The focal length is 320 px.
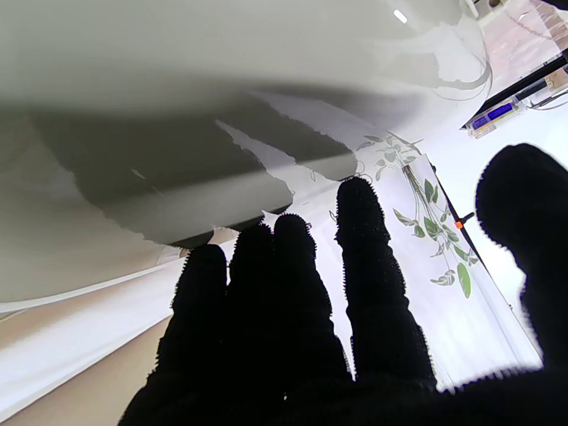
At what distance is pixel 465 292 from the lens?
985 mm

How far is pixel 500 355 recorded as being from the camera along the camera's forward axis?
92.0cm

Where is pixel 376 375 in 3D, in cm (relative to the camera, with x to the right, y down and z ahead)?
(2.4, 4.3, 8.3)

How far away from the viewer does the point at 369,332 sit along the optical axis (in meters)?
0.091

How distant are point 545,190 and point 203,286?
0.095m

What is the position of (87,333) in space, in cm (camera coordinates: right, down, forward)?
(-20.2, 12.5, 34.3)

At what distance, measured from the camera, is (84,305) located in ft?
1.149

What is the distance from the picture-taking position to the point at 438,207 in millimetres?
1157

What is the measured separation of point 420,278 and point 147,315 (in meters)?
0.731

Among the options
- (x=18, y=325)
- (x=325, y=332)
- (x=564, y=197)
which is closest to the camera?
(x=564, y=197)

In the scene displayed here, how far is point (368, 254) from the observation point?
4.10 inches

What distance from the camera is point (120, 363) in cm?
35.5

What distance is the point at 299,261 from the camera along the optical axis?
0.370ft

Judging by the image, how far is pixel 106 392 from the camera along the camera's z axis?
0.335 meters

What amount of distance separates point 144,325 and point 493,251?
1.197 metres

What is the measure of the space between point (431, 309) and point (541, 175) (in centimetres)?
86.9

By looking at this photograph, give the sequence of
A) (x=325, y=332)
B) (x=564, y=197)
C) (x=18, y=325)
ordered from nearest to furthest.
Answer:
(x=564, y=197) → (x=325, y=332) → (x=18, y=325)

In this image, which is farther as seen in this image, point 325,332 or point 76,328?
point 76,328

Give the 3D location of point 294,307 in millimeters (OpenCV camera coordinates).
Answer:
(4, 30, 102)

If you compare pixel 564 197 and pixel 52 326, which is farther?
pixel 52 326

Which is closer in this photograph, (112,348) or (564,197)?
(564,197)

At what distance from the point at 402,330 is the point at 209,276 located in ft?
0.208

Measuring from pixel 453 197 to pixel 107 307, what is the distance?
3.981 feet
